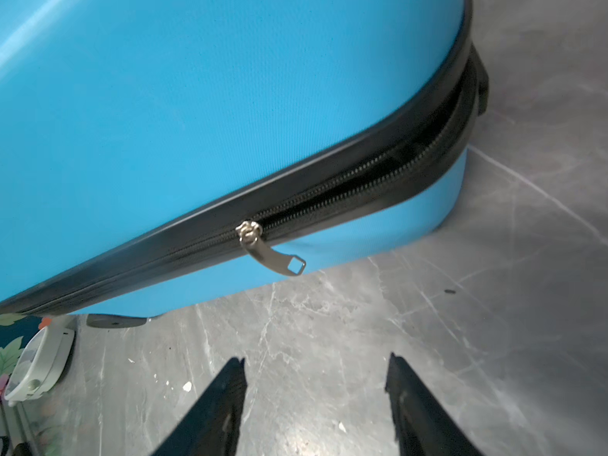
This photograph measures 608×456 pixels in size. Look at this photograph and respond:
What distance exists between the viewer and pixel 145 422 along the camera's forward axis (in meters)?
0.298

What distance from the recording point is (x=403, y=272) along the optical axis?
19.0 centimetres

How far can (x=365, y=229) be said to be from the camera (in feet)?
0.482

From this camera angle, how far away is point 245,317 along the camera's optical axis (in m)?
0.263

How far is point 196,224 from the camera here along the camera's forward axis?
0.399 ft

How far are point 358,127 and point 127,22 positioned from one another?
0.222 feet

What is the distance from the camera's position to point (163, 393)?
11.65 inches

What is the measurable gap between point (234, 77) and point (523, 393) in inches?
7.66

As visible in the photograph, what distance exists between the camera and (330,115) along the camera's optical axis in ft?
0.273

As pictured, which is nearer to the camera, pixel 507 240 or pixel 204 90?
pixel 204 90

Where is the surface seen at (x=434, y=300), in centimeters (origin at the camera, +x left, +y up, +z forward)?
(-8.8, -4.6, 17.3)

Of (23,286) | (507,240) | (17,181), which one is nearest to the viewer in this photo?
(17,181)

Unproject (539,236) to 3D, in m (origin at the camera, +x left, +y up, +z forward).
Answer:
(-0.142, -0.005, 0.152)

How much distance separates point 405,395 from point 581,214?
15.3 centimetres

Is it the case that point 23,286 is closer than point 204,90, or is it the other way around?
point 204,90

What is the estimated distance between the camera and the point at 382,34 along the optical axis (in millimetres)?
66

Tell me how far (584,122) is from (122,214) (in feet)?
0.874

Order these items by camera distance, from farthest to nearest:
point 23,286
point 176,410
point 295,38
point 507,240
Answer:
point 176,410
point 23,286
point 507,240
point 295,38

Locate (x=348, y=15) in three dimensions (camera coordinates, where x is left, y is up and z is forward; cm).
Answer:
(-1.1, 4.9, 6.3)

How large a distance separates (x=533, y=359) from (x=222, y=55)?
196 millimetres

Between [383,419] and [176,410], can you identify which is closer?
[383,419]

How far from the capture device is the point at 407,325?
0.584 ft

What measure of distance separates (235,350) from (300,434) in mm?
93
